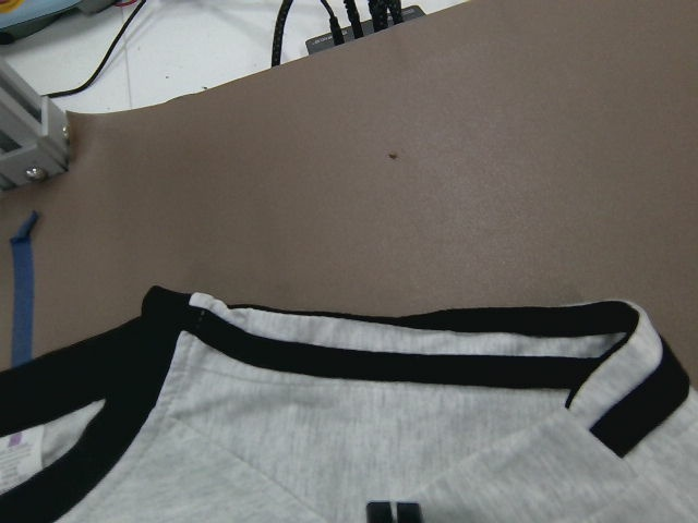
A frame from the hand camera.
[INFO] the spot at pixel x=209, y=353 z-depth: 20.3 cm
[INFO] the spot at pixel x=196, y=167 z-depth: 25.4 cm
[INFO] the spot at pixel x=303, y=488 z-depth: 18.1 cm
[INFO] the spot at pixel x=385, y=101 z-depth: 25.3 cm
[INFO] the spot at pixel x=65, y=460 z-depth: 19.8 cm
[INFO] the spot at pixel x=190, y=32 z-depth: 45.3 cm
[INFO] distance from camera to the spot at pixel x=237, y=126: 26.1 cm
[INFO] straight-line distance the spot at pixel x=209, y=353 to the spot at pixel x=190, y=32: 36.0 cm
